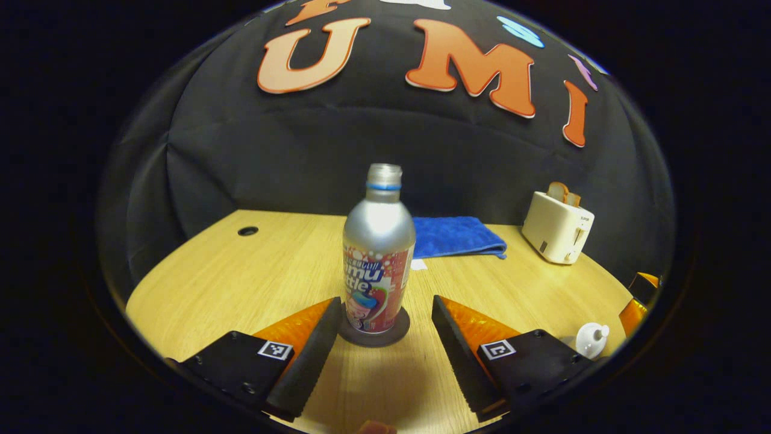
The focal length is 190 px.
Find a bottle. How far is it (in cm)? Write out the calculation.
Location: (378, 231)
Opposite edges: (343, 248), (413, 248)
Size in pixels = 413 - 343 = 70 px
Real size ≈ 5.1 cm
Depth = focal length × real size / size in pixels = 190 × 5.1 / 70 = 13.8 cm
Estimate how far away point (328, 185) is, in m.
0.435
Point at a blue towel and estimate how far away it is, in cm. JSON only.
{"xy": [450, 235], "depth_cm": 40.3}
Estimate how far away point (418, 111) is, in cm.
34.5
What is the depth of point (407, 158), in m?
0.405
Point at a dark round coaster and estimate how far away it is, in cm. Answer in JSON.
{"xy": [365, 339], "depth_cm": 15.8}
